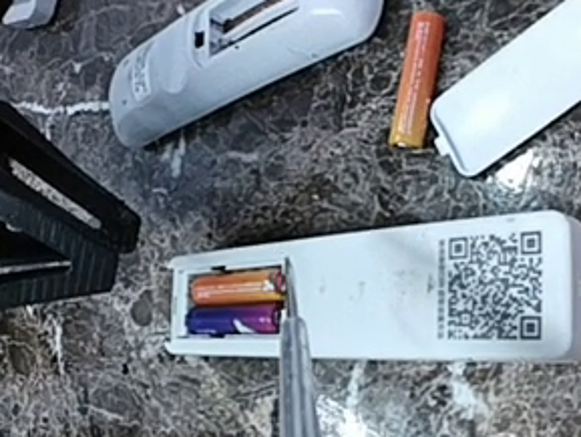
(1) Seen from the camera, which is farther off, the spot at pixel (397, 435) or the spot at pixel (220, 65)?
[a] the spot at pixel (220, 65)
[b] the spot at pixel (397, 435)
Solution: a
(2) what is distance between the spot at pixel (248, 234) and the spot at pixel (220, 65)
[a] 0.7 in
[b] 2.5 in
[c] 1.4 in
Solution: b
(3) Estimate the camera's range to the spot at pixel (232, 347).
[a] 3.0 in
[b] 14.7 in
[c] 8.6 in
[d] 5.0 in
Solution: c
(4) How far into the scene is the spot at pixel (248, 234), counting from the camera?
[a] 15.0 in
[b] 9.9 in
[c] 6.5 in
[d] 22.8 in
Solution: b
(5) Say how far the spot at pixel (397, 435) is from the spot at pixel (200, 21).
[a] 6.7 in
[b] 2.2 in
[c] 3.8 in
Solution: a
